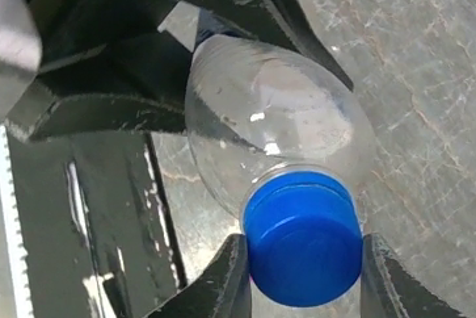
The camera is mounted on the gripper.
Based on the image, is the bottle at (282, 139) more than 2.5 centimeters across?
[1] No
[2] Yes
2

In this photo, which way must the blue cap at (300, 225) travel vertically to reach the bottle at (282, 139): up or down?
[1] down
[2] up
2

